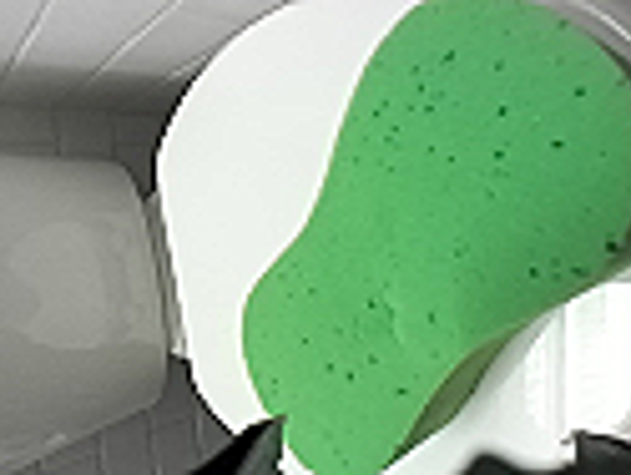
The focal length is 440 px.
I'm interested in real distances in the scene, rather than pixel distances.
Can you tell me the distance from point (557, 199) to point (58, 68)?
1.890ft

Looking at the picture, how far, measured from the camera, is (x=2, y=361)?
491 mm

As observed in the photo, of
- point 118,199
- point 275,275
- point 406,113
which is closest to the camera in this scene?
point 406,113

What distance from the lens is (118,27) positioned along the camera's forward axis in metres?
0.44

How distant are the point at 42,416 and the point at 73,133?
16.28 inches

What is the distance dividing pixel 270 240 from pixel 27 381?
0.35 m

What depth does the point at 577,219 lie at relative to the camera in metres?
0.12

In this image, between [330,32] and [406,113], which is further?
[330,32]

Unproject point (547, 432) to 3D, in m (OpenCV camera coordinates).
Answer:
(0.107, 0.090, 0.194)

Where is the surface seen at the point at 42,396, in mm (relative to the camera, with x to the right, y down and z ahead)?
(-308, 181, 519)

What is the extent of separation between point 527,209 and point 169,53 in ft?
1.58

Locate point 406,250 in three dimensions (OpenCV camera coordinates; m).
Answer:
(0.037, 0.005, 0.175)

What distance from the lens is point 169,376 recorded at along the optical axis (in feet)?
2.55

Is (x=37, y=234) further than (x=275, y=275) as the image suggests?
Yes

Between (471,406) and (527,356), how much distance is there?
44mm

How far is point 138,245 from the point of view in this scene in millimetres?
600

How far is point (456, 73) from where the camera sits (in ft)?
0.50

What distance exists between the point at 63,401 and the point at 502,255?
0.56 meters

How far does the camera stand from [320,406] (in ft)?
0.72

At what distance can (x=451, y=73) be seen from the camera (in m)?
0.15

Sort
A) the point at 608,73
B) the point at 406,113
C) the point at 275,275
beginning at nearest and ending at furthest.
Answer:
1. the point at 608,73
2. the point at 406,113
3. the point at 275,275

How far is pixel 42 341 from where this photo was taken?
1.693 ft

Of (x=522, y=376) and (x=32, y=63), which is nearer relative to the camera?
(x=522, y=376)
